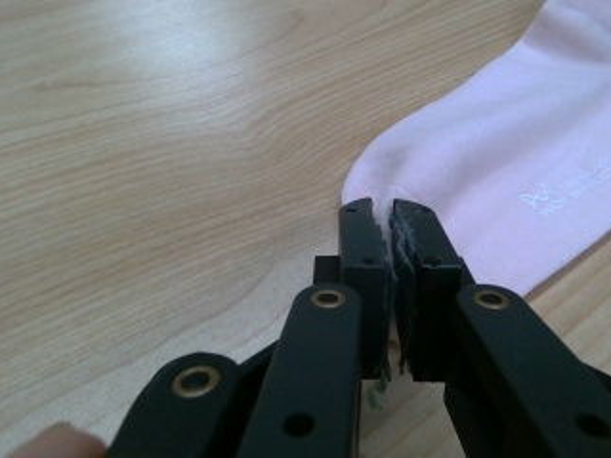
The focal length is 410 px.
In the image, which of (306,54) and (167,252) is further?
(306,54)

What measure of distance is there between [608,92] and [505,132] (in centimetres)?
6.2

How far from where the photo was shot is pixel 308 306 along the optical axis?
2.73 inches

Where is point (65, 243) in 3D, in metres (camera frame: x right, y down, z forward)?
(-0.061, 0.004, 0.112)

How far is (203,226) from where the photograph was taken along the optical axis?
116mm

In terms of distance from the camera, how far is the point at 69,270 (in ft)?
0.354

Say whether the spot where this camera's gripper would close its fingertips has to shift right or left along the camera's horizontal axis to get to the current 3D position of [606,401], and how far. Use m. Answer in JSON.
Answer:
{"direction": "right", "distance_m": 0.016}

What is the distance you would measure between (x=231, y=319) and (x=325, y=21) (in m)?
0.127

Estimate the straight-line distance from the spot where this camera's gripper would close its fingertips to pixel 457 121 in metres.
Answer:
0.050

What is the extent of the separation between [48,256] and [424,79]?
133mm

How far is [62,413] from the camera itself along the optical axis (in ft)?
0.299

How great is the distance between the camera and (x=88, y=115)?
0.441ft

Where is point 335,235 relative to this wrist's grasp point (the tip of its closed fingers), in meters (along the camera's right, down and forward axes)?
(-0.012, -0.005, 0.003)

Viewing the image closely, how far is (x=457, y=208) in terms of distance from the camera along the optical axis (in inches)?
4.21

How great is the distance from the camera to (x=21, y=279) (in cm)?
10.6

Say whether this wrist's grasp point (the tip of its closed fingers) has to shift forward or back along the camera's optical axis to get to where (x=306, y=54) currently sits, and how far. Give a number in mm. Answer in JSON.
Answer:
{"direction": "forward", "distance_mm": 44}

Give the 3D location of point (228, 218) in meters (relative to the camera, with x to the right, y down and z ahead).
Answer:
(-0.021, -0.003, 0.117)

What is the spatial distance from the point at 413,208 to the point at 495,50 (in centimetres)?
11.2

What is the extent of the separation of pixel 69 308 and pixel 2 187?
0.043 metres

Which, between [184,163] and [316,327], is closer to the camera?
[316,327]

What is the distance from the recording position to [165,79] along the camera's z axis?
14.5 centimetres

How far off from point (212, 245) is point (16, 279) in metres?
0.047

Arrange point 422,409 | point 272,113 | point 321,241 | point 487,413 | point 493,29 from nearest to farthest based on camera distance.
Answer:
point 487,413 → point 422,409 → point 321,241 → point 272,113 → point 493,29

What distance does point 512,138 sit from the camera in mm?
120

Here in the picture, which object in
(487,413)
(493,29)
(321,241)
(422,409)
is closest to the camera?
(487,413)

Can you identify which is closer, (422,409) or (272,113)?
(422,409)

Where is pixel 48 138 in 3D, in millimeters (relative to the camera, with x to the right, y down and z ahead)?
(-76, -27, 129)
